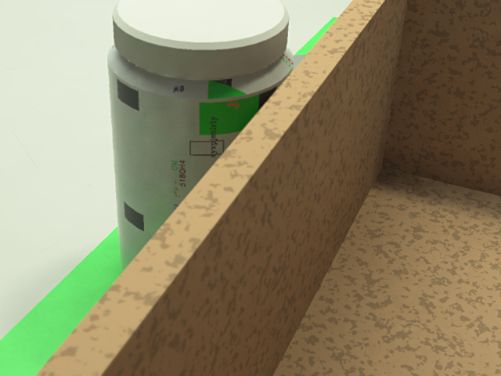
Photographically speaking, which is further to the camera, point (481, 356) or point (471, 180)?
point (471, 180)

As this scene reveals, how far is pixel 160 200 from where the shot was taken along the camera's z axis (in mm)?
330

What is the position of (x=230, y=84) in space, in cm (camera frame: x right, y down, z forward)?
(-0.7, -3.8, 30.5)

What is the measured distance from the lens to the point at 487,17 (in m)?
0.40

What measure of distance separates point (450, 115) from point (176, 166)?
0.18 meters

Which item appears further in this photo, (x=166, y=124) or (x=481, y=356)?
(x=481, y=356)

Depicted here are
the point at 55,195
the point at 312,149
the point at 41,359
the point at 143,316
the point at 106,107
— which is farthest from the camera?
the point at 106,107

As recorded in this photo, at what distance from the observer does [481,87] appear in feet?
1.38

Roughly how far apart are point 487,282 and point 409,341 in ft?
0.19

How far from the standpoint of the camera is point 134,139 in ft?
1.06

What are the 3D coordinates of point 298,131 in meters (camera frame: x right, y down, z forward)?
(0.016, -0.019, 0.280)

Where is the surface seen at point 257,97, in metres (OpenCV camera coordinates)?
(0.003, -0.034, 0.310)

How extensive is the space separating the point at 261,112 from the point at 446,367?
143 mm

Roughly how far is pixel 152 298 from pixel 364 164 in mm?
232

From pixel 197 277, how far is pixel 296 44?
1.361 ft

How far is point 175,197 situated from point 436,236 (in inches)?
6.01

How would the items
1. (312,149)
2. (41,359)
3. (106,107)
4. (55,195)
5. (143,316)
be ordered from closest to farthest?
(143,316) < (312,149) < (41,359) < (55,195) < (106,107)

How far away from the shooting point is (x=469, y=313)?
14.58 inches

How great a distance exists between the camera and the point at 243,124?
31.3 cm

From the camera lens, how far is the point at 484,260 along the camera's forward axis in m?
0.40

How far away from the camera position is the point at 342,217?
0.39 meters

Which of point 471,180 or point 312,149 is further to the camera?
point 471,180

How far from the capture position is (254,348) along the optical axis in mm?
296
